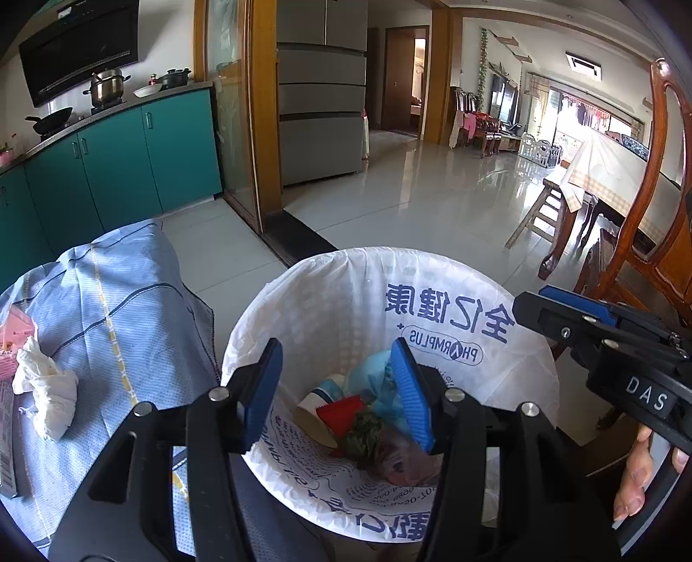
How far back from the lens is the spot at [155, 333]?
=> Roughly 177 mm.
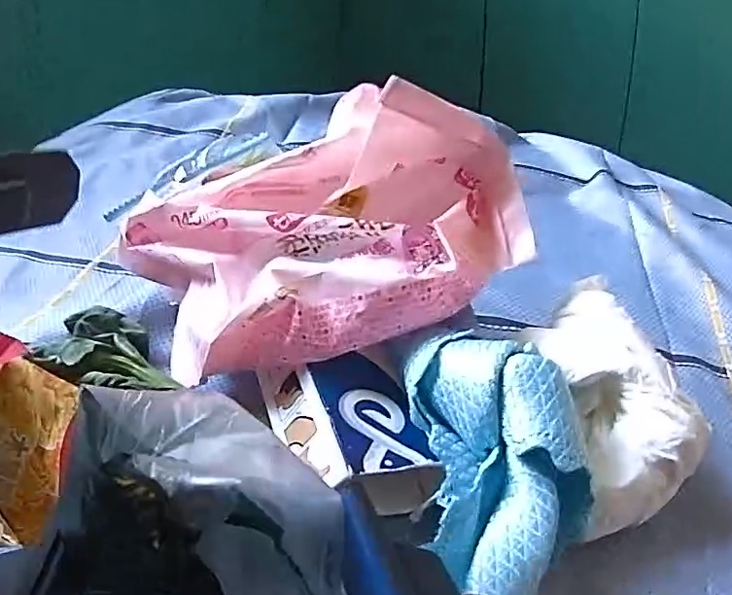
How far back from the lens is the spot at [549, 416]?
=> Roughly 150 mm.
